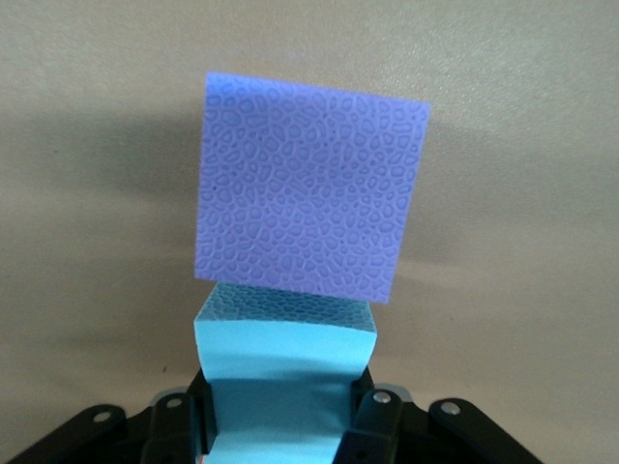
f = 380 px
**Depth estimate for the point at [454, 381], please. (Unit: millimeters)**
197 mm

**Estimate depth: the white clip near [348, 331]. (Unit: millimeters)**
white clip not found

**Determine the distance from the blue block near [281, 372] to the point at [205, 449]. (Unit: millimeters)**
36 mm

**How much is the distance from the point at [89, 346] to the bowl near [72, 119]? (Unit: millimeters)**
not in this picture

